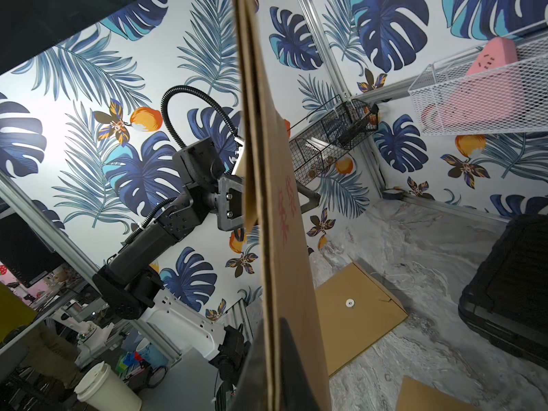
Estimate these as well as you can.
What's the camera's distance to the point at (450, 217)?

711 mm

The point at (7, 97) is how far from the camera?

591 mm

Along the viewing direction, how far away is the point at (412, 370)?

461 mm

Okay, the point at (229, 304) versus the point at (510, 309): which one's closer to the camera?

the point at (510, 309)

